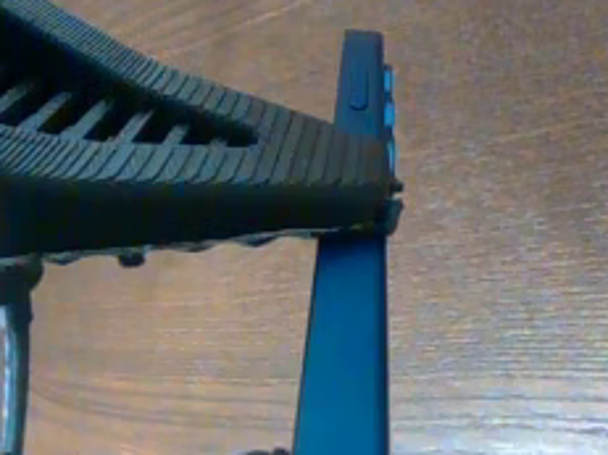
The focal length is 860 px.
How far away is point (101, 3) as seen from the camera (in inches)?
17.35

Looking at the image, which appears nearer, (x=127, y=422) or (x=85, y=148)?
(x=85, y=148)

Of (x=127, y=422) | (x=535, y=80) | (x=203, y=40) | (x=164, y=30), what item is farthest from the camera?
(x=127, y=422)

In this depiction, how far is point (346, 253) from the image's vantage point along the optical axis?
0.097m

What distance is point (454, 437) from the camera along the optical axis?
0.847ft

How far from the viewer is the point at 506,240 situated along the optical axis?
0.775ft

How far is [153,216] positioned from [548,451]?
177 mm

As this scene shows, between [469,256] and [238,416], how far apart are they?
0.490 feet

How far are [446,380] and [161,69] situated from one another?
0.174 metres

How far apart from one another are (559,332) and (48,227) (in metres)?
0.171

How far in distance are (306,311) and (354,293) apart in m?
0.222

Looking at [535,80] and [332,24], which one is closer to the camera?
[535,80]

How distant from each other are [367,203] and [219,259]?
27.1 centimetres

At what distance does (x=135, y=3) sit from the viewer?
1.348 feet

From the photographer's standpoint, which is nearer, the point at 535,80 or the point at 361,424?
the point at 361,424

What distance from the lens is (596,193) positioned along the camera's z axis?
211 millimetres

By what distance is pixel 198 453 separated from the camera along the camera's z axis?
1.268 feet

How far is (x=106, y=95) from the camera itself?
11.0cm

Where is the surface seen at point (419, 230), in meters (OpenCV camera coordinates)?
(0.037, 0.001, 0.265)

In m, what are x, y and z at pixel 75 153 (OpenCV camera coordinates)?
(-0.022, -0.007, 0.085)

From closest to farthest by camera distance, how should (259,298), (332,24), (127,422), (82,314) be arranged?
(332,24) < (259,298) < (127,422) < (82,314)

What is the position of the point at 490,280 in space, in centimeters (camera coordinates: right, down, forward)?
(5.4, 1.5, 24.3)

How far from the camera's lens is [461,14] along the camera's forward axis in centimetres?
24.4
